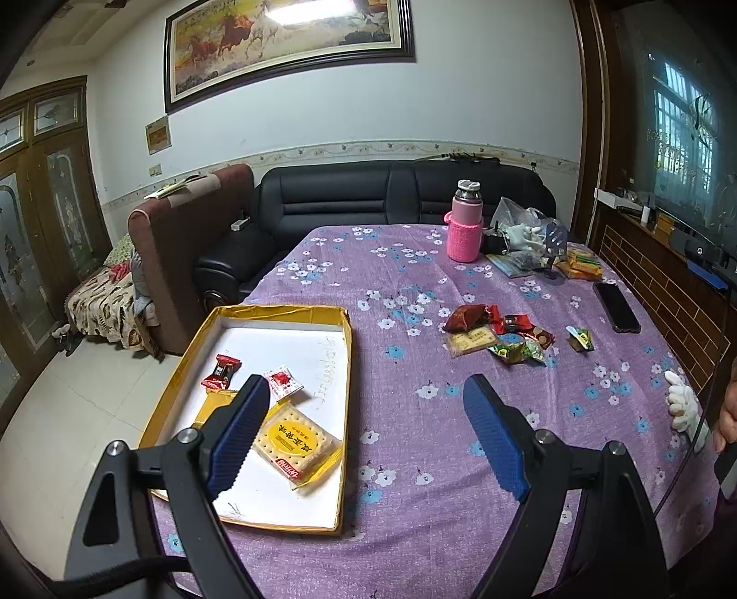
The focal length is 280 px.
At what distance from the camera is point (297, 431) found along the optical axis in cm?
26.9

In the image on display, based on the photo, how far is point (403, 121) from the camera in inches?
57.02

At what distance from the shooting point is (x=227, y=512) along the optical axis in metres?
0.20

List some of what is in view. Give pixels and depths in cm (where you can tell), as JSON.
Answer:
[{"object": "cracker packet", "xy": [295, 443], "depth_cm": 25.7}, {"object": "purple flowered cloth", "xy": [415, 461], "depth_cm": 25.7}, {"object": "black sofa", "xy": [369, 194], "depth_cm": 148.3}, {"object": "red candy", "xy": [221, 369], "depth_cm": 34.0}, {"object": "red-and-white sachet", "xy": [282, 383], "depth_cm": 32.1}, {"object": "shallow yellow-rimmed box", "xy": [343, 369]}]

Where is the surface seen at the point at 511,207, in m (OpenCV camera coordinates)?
(0.671, -0.444, 1.132)

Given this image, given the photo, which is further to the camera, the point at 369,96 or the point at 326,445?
the point at 369,96

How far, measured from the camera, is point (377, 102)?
4.586 ft

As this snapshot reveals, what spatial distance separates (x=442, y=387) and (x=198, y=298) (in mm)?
1406

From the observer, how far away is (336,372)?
36.4cm

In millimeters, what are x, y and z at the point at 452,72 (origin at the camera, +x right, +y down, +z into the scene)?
(517, -1390, 1220)

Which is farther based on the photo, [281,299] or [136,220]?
[136,220]

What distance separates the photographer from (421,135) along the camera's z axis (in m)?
1.48

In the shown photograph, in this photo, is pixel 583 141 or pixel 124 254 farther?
pixel 124 254

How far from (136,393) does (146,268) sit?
0.73 meters

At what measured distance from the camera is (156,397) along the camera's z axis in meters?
1.16

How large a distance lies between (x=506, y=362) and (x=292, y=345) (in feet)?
1.02

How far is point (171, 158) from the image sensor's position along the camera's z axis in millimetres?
1654

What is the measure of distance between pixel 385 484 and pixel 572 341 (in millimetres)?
356
